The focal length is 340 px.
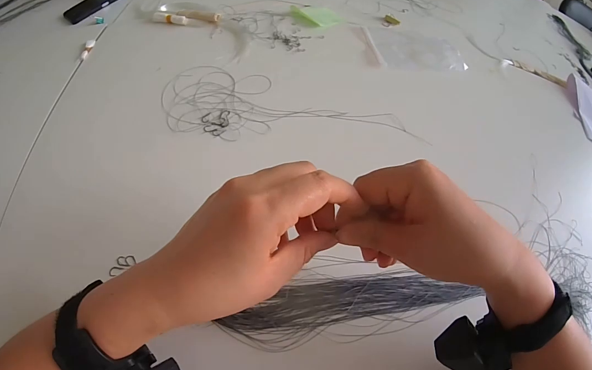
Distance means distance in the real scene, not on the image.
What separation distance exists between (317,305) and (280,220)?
14.1cm

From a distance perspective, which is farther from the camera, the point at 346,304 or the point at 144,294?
the point at 346,304

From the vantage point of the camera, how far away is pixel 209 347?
250mm

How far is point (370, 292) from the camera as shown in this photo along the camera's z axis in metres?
0.284

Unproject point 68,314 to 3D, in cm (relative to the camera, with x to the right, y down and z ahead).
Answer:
(-13.9, 7.8, 16.2)

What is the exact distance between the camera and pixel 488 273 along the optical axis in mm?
165

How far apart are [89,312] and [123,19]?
0.531m

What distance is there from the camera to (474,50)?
1.675 ft

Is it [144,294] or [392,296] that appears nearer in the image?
[144,294]

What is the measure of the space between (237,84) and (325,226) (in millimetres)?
256

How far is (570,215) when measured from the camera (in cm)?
34.8

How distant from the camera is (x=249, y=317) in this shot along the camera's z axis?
26.3cm

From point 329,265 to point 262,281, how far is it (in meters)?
0.135

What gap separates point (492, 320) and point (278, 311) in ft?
0.567

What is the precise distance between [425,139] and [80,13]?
0.656m

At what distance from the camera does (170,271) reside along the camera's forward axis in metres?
0.161

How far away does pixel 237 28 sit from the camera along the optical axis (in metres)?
0.462

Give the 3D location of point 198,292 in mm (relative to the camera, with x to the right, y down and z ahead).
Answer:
(-48, 53, 157)

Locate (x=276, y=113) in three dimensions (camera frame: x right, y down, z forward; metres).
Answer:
(-0.021, -0.081, 0.378)

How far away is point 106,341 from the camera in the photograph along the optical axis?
0.156 meters
